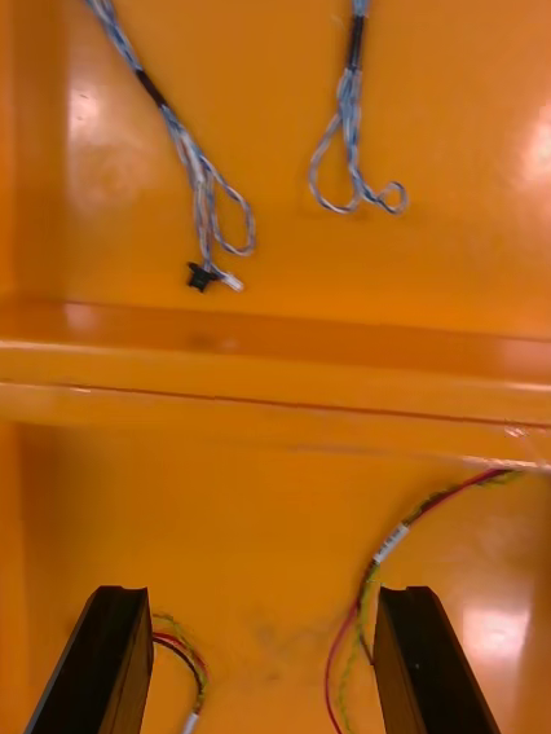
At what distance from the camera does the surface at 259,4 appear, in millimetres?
That's 202 millimetres.
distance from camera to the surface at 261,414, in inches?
Looks like 7.0 inches.
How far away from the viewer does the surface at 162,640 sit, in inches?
Roughly 10.8 inches.
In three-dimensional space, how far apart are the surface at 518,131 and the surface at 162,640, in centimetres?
About 30.0 centimetres.
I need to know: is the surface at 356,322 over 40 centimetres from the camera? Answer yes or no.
No
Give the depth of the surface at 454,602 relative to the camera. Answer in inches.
It's roughly 10.4 inches from the lens.
